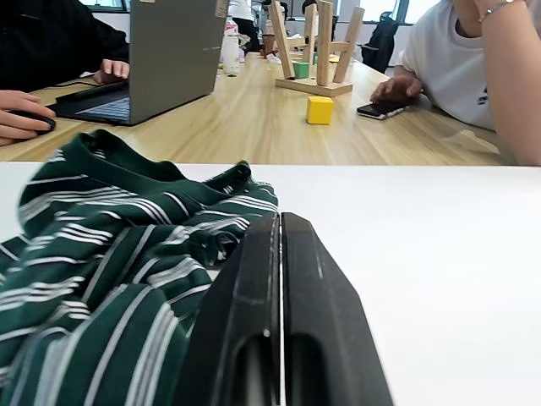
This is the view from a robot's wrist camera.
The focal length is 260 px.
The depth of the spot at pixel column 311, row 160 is 0.376 metres.
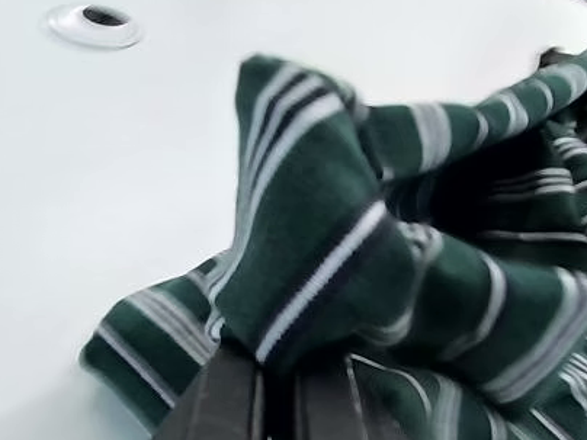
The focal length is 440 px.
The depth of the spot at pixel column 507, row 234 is 0.149 metres.
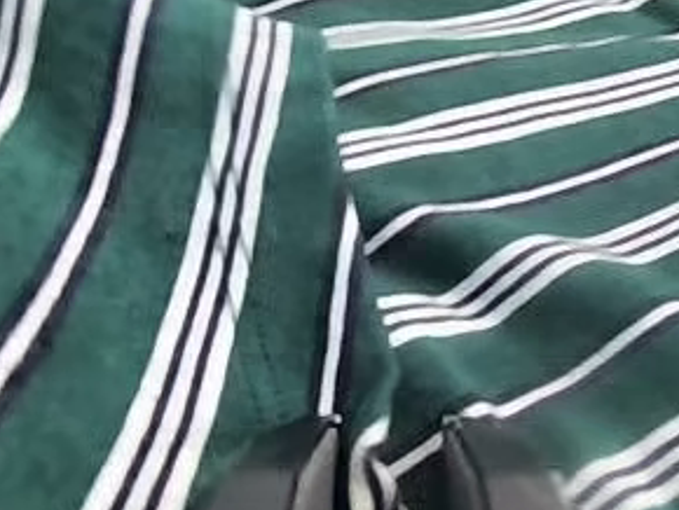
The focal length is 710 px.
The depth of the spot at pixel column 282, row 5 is 0.167 metres.
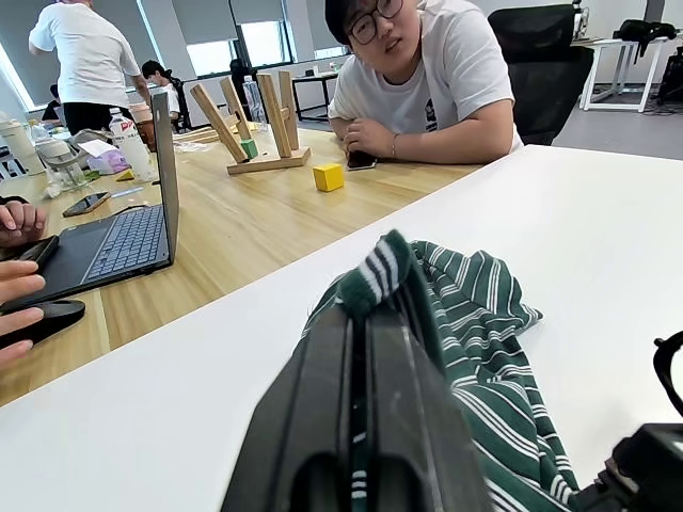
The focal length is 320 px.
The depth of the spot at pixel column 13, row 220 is 0.570 metres.
